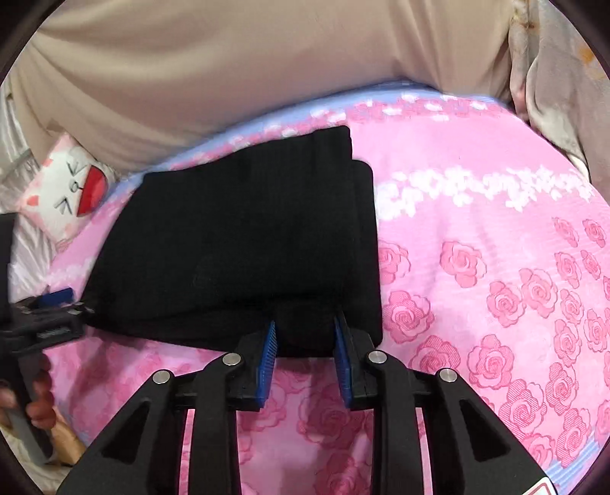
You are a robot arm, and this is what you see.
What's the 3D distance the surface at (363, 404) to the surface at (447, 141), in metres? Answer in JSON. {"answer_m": 0.312}
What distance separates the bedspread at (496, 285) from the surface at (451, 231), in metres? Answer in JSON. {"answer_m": 0.055}
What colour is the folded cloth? Black
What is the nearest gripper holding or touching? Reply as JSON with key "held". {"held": "black cloth"}
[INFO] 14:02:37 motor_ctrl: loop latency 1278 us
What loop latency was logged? The logged loop latency was 1278 us.
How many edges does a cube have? A cube has 12 edges.
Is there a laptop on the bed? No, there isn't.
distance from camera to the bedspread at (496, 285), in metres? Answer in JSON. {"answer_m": 0.117}
